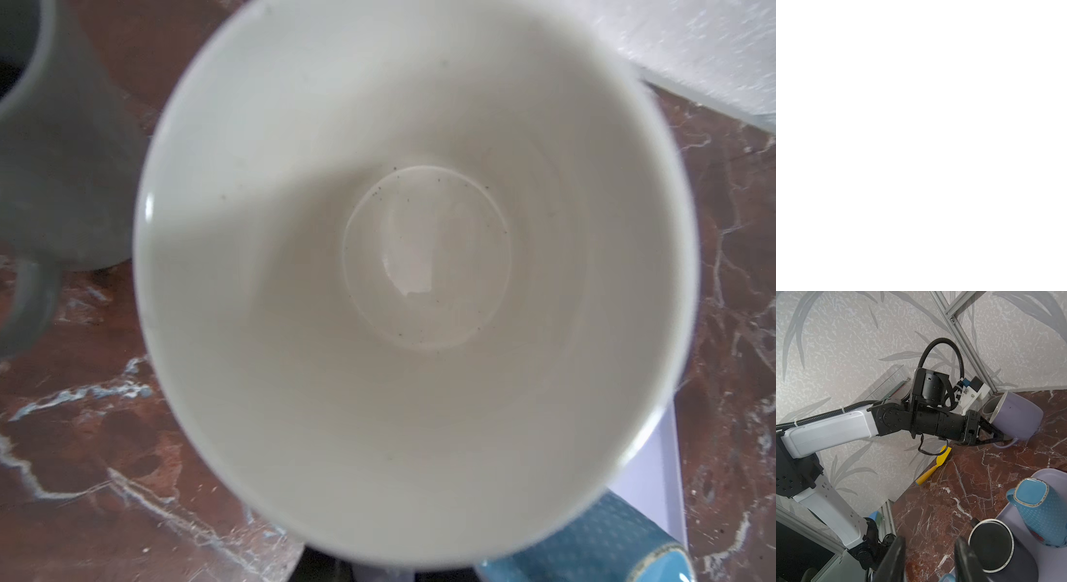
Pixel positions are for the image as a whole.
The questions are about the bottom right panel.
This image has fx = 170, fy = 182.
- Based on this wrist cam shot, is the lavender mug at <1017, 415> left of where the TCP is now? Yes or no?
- No
